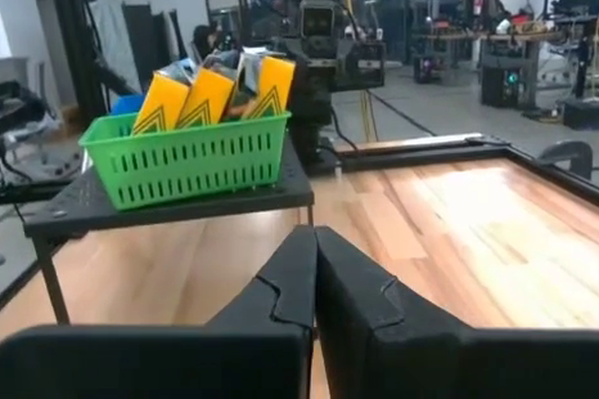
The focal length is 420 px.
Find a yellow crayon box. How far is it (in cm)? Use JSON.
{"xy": [167, 97], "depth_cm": 29.1}
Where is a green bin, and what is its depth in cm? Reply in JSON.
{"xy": [187, 162], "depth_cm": 30.4}
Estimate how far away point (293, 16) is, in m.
0.612
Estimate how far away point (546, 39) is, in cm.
421.9
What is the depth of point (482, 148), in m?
0.770
